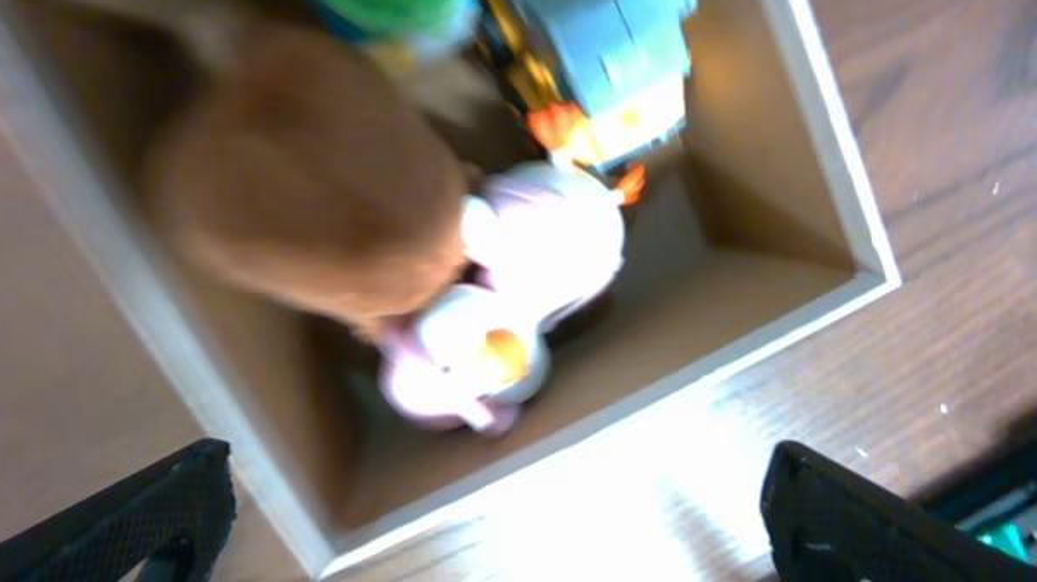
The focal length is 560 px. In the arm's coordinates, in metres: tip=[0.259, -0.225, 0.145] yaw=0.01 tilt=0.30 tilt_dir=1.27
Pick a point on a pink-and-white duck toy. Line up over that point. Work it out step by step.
Pink-and-white duck toy: at (464, 365)
Where the gripper would land: (461, 333)
Gap right in the image ≈ 0.001 m
Gap up in the image ≈ -0.010 m
Image right, in the arm's axes = (cos(yaw), sin(yaw)) = (cos(0.01), sin(0.01)) = (1.000, 0.010)
Image up, in the arm's axes = (-sin(yaw), cos(yaw)) = (-0.010, 1.000)
Move = gap right × image right + gap up × image up = 0.001 × (1.000, 0.010) + (-0.010) × (-0.010, 1.000) = (0.001, -0.010) m
Goal = tip + move = (0.259, -0.225) + (0.001, -0.010) = (0.260, -0.235) m
Length of the move = √(0.001² + (-0.010)²) = 0.010 m
Lined up before moving (within 0.02 m)? 0.010 < 0.02, so yes
